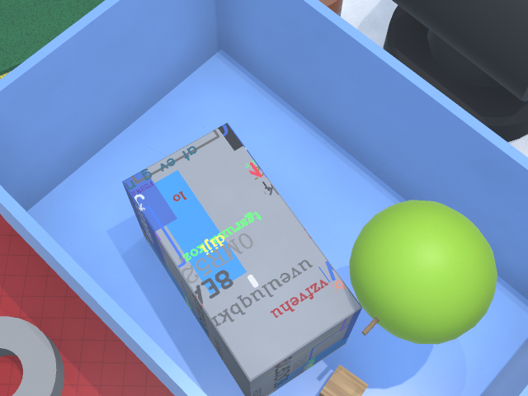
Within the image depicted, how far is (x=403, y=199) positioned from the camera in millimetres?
485

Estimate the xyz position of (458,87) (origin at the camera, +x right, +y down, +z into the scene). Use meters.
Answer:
(0.129, -0.073, 0.484)

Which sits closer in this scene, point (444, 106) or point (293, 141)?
point (444, 106)

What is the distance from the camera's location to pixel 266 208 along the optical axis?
1.284 feet

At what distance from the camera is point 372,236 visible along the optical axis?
13.72 inches

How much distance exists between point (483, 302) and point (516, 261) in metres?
0.107

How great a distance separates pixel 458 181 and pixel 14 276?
282mm

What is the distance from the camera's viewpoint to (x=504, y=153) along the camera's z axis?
0.368 meters

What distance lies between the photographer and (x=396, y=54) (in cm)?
49.5

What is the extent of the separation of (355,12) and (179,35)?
0.150m

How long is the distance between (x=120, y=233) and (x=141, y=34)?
129 millimetres

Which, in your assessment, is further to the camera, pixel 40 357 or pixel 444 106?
pixel 40 357

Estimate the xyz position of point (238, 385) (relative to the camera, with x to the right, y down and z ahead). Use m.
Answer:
(-0.015, 0.111, 0.431)

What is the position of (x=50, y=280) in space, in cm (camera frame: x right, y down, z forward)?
(-13.6, 5.2, 46.4)

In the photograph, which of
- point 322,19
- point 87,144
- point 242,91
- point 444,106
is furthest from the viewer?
point 242,91

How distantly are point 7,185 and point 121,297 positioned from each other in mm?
98

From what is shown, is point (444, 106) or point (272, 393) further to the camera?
point (272, 393)

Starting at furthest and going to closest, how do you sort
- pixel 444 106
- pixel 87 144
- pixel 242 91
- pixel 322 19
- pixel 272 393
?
1. pixel 242 91
2. pixel 87 144
3. pixel 272 393
4. pixel 322 19
5. pixel 444 106

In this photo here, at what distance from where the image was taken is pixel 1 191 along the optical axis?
1.172ft

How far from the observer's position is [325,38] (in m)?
0.417

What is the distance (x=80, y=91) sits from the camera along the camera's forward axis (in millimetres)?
435

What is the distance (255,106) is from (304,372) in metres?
0.189

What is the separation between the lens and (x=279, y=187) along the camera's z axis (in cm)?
48.8
